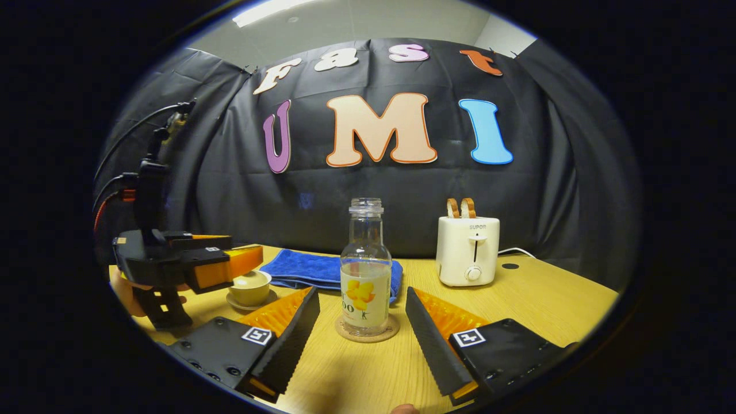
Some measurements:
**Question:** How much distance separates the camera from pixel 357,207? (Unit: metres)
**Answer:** 0.202 m

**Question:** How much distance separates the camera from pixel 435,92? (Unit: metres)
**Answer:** 0.536 m

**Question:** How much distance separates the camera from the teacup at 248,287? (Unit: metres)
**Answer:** 0.200 m

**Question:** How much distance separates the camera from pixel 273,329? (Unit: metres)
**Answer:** 0.073 m

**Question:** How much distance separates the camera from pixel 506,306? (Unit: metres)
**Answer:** 0.216 m

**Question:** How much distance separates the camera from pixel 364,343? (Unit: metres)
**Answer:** 0.183 m

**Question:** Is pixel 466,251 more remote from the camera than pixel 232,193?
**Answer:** no

